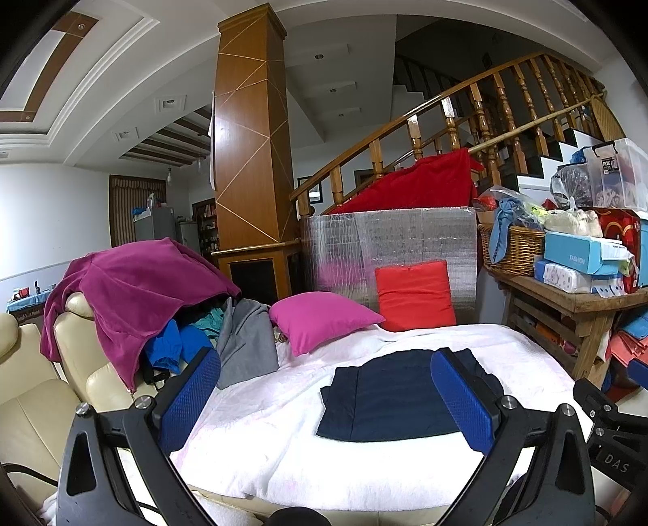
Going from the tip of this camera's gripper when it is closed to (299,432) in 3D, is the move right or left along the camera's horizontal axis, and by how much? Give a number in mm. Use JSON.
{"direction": "left", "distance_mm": 61}

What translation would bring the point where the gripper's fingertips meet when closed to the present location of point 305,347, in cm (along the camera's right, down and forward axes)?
(-6.3, 20.9, 71.2)

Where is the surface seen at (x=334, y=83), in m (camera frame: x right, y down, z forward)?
(0.143, -2.589, 2.583)

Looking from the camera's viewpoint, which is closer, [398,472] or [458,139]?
[398,472]

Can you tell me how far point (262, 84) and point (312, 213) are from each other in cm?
83.9

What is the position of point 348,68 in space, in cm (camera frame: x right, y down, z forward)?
(31.0, -256.6, 223.2)

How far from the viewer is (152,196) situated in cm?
335.7

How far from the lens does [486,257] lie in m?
1.024

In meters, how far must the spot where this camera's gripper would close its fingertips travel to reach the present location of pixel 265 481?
0.491

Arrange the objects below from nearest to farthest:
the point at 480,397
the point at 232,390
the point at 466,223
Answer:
1. the point at 480,397
2. the point at 232,390
3. the point at 466,223

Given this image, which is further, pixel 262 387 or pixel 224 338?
pixel 224 338

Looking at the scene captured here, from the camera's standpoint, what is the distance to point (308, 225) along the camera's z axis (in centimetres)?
135.5

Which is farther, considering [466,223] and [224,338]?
[466,223]

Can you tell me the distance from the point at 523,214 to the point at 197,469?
4.382 feet

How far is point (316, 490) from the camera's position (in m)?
0.363

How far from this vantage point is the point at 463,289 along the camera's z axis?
4.043ft

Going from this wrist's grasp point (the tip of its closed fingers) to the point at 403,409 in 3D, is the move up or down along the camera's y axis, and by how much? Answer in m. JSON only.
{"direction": "down", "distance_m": 0.272}

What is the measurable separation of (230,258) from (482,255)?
1.366m

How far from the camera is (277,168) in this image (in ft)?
3.975

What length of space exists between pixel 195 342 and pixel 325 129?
441.9 cm

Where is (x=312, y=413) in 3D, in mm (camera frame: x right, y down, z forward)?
(-30, 369, 604)

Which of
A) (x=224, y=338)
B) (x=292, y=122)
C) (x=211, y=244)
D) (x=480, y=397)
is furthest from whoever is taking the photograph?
(x=211, y=244)

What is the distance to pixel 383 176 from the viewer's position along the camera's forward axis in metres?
1.272

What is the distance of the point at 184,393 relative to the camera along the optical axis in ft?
0.269

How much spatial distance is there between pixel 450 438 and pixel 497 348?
48.8 cm

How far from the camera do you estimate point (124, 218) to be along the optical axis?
324.4 cm

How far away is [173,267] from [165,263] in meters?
0.031
